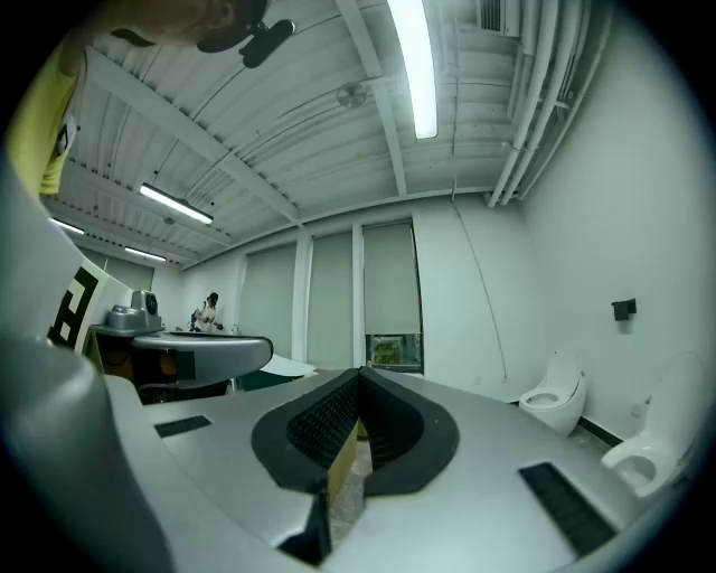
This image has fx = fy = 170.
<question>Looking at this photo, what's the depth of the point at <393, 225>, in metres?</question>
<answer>2.37</answer>
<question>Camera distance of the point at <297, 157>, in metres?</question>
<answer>1.56</answer>
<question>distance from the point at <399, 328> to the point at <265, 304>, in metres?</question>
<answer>2.27</answer>
